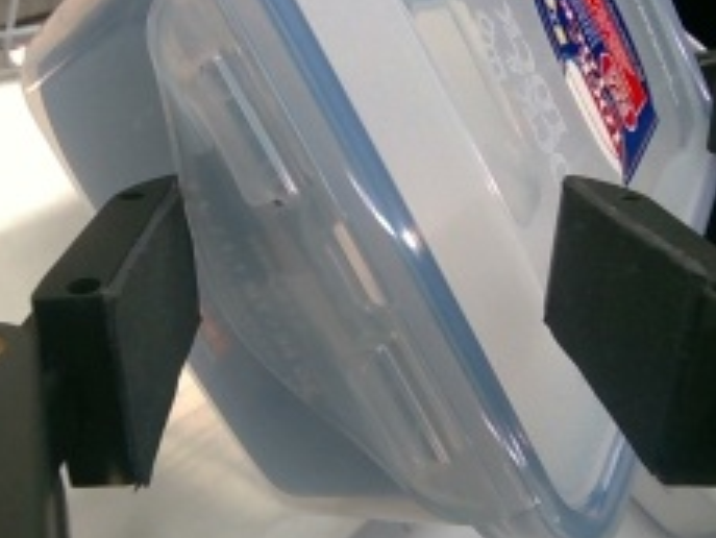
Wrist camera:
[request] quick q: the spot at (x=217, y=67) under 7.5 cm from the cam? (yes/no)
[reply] No.
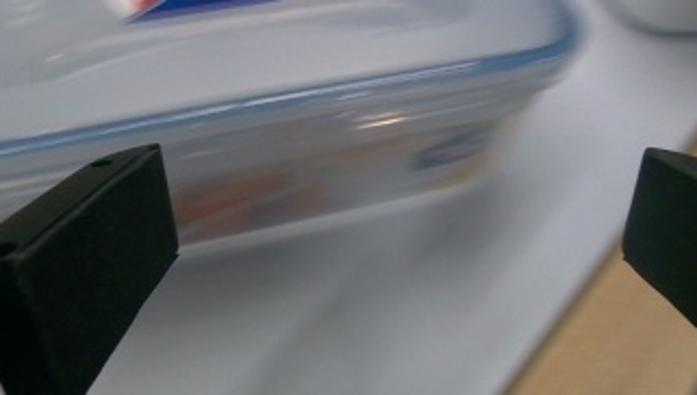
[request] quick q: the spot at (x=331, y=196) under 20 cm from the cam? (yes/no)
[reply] Yes.
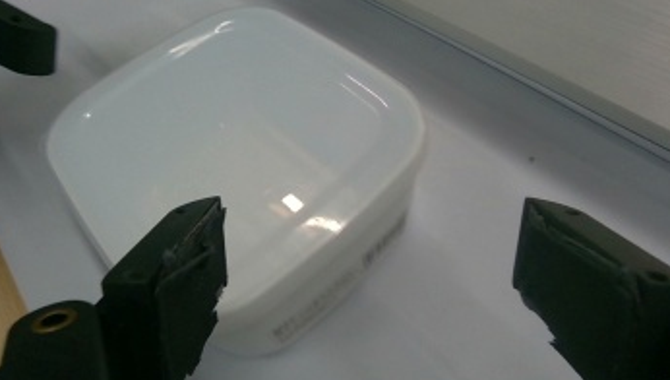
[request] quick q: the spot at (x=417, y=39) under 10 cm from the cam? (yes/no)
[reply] No.
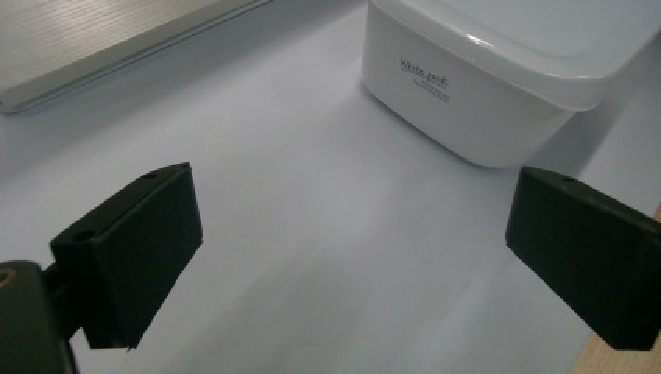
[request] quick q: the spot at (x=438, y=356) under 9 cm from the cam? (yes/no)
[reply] No.
